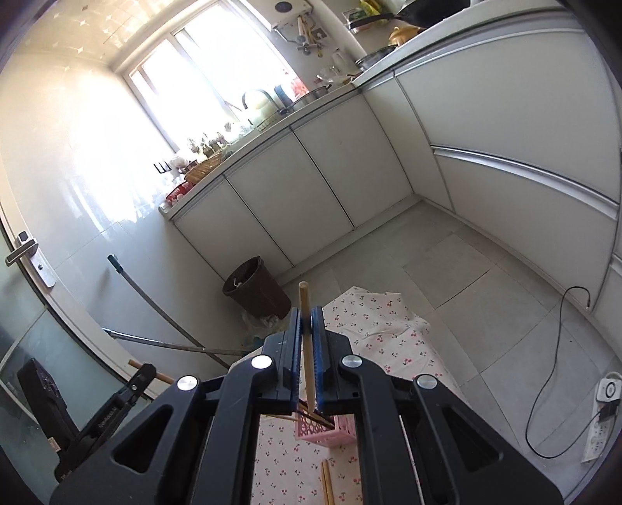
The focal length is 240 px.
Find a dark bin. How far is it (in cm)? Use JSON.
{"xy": [251, 284], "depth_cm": 107.1}
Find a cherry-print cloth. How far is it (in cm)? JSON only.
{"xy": [385, 333], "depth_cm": 48.3}
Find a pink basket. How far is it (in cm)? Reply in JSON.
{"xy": [331, 437], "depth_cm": 29.4}
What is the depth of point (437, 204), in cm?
102.0
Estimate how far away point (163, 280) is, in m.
0.909
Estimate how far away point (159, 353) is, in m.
0.679
